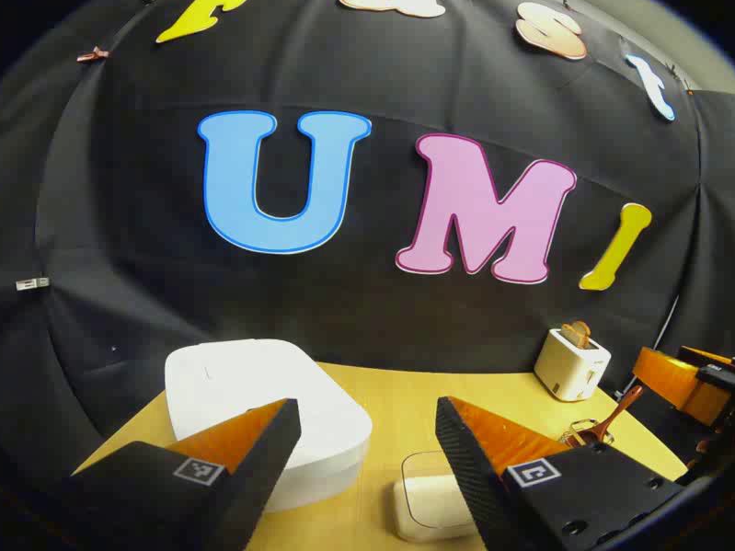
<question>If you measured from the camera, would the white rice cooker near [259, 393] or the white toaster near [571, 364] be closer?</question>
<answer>the white rice cooker</answer>
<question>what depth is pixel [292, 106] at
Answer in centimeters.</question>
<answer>43.3 centimeters</answer>
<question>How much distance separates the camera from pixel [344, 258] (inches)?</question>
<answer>22.1 inches</answer>
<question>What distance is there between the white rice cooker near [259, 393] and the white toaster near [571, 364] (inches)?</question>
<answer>26.8 inches</answer>
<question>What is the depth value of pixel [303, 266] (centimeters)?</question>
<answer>57.0 centimeters</answer>
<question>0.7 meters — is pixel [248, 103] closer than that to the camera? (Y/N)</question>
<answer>Y</answer>
